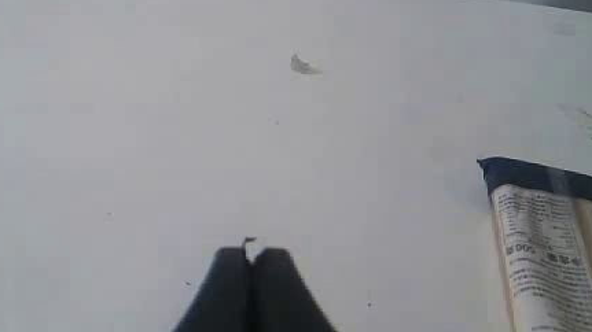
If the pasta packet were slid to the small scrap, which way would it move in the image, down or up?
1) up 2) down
1)
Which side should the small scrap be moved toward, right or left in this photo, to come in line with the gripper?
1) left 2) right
1)
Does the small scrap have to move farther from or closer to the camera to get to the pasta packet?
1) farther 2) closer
2)
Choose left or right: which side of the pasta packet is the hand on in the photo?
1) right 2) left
2)
